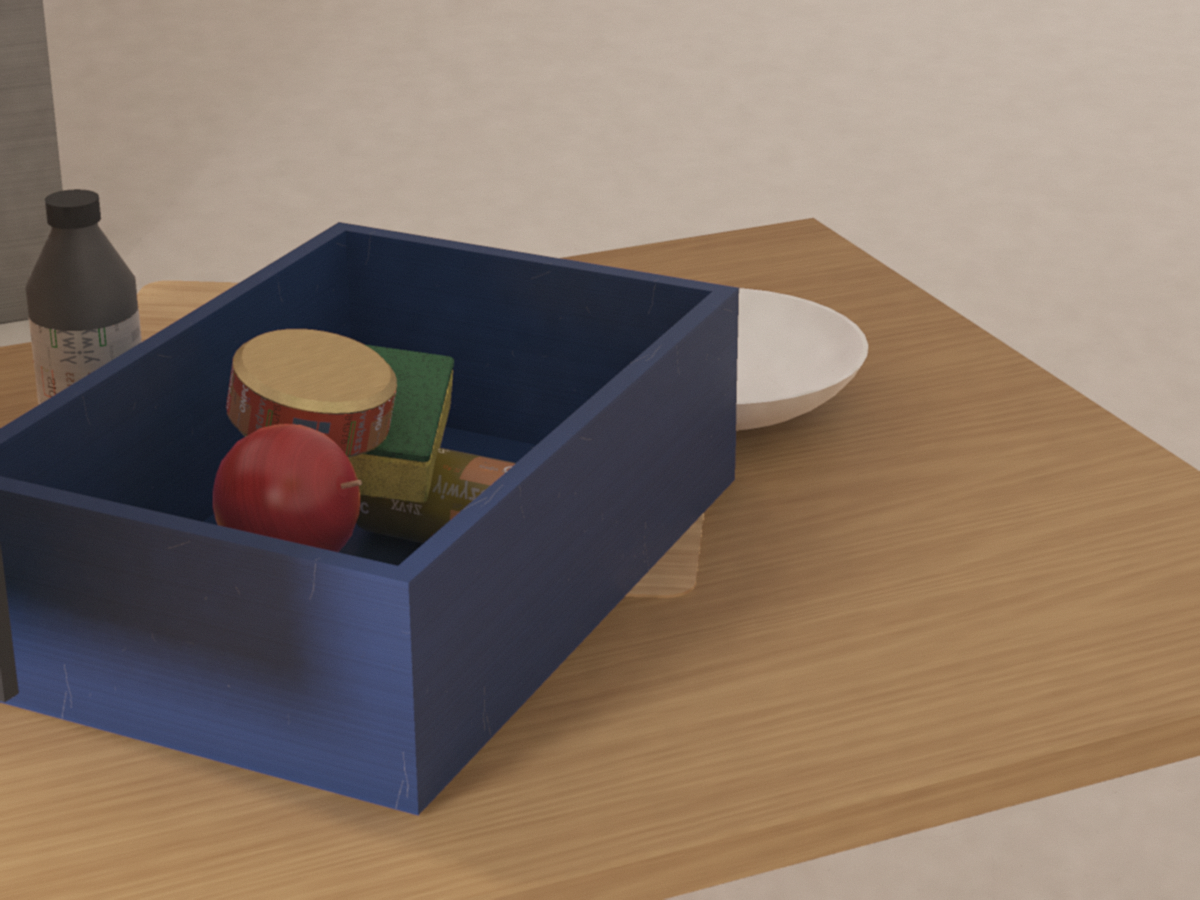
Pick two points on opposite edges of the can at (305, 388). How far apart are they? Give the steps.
True size ≈ 8.4 cm
Edge pixels: (231, 372), (392, 407)
Size in pixels = sqrt((392 - 231)^2 + (407 - 372)^2) = 165 px
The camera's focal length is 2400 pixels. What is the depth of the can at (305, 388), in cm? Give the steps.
Distance from the camera = focal length * true size / size in pixels = 2400 * 8.4 / 165 = 122.2 cm
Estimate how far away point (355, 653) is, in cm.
106.4
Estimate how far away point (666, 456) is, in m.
1.29
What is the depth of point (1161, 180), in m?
4.17
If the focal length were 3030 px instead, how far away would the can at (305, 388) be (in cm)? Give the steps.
Distance from the camera = focal length * true size / size in pixels = 3030 * 8.4 / 165 = 154.3 cm
